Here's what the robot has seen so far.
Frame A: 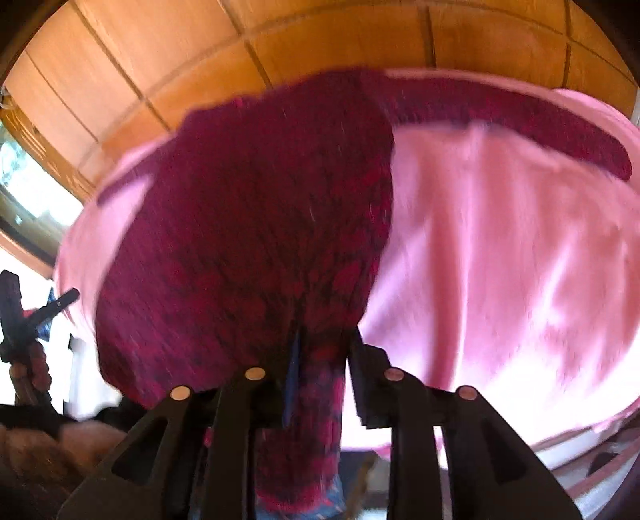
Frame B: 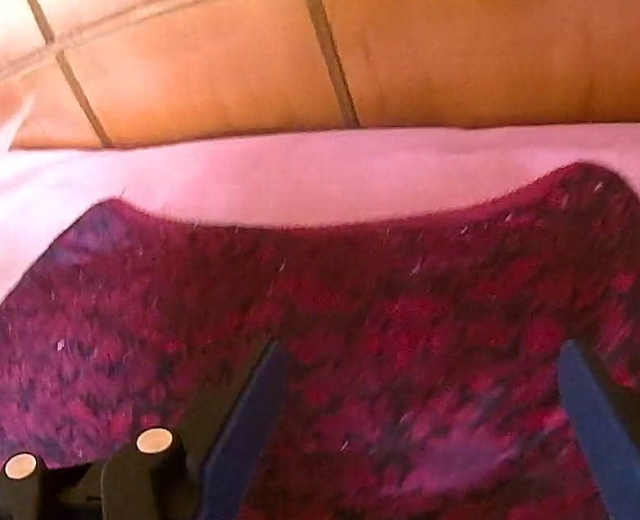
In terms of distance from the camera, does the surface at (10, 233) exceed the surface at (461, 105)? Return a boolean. true
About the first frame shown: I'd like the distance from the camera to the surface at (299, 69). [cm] 40.9 centimeters
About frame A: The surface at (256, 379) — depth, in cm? 7.2 centimeters
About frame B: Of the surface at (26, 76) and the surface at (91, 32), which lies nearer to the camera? the surface at (91, 32)
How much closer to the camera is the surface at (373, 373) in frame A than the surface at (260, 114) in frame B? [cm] 46.4 centimeters
